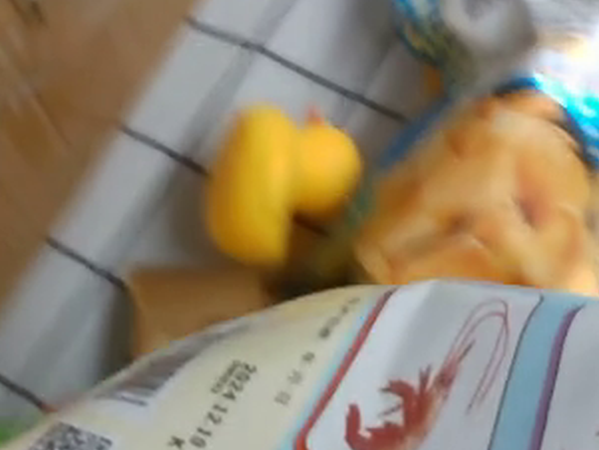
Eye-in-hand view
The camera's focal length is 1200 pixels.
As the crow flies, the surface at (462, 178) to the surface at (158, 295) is 10.6 cm.
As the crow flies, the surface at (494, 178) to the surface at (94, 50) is 13.2 cm.
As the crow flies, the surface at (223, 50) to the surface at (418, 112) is 7.6 cm.
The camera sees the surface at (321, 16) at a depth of 44.2 cm.
